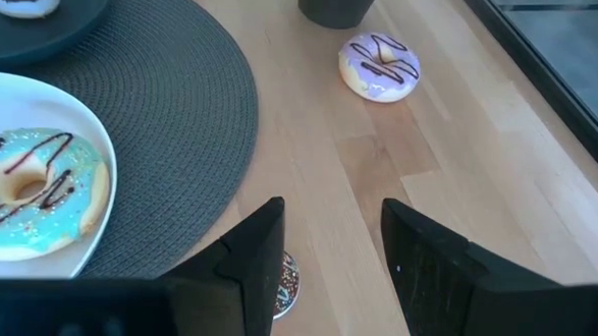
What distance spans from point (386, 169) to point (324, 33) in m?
0.181

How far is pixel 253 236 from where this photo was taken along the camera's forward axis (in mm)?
76

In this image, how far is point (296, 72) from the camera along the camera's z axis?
1.088 feet

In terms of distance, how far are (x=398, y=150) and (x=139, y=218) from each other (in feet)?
0.726

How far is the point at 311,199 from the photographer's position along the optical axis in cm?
26.3

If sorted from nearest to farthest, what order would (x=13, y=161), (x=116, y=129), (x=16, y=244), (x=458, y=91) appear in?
(x=16, y=244)
(x=13, y=161)
(x=116, y=129)
(x=458, y=91)

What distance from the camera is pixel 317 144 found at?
29.0cm

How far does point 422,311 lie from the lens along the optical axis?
77 millimetres

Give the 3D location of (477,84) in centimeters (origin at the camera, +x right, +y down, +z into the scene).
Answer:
(20.7, -9.7, 37.6)

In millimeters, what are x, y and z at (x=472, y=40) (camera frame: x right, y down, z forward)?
(226, -166, 421)

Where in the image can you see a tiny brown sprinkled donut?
(283,282)

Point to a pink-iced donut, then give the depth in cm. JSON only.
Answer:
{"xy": [380, 64], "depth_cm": 31.9}

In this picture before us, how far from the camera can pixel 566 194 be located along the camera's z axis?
313mm

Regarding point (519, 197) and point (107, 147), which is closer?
point (107, 147)

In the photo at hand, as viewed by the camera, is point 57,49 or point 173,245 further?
point 57,49

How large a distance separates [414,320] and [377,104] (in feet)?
0.890

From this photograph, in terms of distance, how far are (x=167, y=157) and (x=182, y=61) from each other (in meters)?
0.106

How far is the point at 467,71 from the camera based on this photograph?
15.09 inches

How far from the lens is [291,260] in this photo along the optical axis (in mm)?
222
